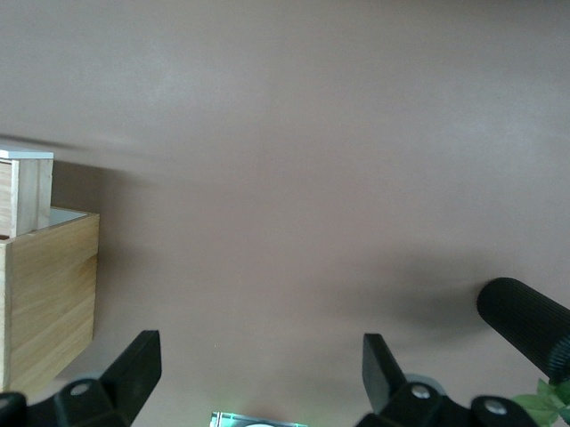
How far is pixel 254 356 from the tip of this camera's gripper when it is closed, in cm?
54.4

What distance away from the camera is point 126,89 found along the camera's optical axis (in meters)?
0.572

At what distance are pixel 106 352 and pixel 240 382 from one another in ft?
0.876

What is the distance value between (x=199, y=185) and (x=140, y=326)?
298mm

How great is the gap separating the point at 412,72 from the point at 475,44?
4.18 inches

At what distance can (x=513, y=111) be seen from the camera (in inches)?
22.29

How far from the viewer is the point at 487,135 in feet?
1.884

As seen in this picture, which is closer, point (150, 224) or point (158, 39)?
point (158, 39)

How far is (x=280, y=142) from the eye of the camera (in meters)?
0.583

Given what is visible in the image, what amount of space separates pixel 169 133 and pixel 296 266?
0.319 m

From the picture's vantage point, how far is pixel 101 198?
1.997ft

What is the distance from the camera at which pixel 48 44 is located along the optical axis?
1.842 ft

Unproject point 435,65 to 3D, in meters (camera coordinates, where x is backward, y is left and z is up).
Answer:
(-0.555, -0.241, 0.243)

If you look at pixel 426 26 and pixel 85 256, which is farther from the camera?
pixel 85 256

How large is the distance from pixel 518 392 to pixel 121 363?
801mm

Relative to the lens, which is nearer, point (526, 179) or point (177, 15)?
point (177, 15)

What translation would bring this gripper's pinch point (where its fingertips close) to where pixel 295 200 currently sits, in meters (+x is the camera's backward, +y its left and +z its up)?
(-0.438, -0.025, 0.085)

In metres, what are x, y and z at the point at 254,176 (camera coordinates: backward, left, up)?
(-0.595, 0.057, 0.066)

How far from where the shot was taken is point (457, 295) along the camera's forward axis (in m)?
0.630

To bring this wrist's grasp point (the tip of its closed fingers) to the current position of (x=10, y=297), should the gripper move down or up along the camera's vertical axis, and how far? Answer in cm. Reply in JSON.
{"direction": "down", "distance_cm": 4.4}

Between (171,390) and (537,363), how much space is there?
62.9 cm

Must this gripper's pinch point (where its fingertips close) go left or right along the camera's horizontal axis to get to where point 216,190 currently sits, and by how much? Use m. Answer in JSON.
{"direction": "left", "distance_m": 0.112}

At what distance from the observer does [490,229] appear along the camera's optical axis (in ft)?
1.985

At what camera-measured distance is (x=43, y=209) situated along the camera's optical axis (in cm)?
48.6

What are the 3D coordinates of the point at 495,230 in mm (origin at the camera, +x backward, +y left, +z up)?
(-605, -369, -28)
